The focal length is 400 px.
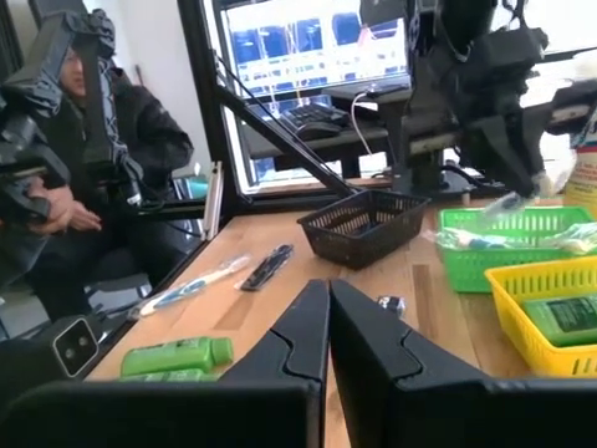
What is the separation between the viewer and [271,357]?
0.211 feet

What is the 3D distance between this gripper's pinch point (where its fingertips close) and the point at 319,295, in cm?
1.8

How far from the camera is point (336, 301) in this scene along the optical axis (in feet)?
0.294

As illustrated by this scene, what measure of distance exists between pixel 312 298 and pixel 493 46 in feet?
1.093

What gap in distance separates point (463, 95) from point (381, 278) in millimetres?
220

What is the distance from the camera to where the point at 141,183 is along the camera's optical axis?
2.792ft

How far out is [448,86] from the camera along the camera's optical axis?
1.297ft

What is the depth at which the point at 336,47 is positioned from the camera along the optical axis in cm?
304.7

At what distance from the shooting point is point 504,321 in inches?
13.72

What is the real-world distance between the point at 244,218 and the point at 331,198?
167 mm

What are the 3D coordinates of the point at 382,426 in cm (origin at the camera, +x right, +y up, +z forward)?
(1.3, -3.1, 6.3)

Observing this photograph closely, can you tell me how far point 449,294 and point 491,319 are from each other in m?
0.056

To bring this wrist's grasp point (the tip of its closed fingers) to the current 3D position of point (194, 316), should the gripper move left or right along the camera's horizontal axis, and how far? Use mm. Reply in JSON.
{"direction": "left", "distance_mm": 129}

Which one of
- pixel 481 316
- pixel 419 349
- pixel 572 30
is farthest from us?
pixel 572 30

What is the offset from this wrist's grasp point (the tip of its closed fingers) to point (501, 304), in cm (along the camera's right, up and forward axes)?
(16.0, -4.9, 23.0)

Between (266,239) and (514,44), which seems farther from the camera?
(266,239)

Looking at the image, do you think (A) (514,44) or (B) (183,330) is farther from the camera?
(B) (183,330)

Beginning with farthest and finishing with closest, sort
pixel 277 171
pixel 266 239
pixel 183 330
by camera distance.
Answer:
pixel 277 171, pixel 266 239, pixel 183 330

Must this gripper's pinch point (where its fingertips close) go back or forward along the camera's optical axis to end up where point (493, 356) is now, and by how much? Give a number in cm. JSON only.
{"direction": "forward", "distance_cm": 22.9}

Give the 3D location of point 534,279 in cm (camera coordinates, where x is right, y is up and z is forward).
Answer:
(20.6, -4.8, 35.4)

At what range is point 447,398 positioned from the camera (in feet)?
0.141

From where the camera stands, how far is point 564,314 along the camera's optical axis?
0.305 metres

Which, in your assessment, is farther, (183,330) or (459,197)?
(459,197)

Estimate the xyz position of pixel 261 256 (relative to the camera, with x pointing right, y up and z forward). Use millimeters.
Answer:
(-54, -48, 589)

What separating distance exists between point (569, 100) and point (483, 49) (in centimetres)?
10.1

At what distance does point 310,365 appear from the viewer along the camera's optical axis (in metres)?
0.062

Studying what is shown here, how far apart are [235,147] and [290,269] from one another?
11.98 inches
